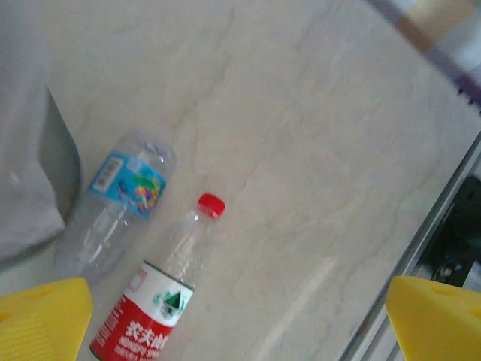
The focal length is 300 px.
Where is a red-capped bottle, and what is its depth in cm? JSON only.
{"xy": [139, 325], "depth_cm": 26.8}
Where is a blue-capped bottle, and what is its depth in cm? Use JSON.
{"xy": [116, 207], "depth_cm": 29.6}
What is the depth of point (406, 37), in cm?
56.8
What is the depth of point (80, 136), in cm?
36.5
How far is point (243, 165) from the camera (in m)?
0.41
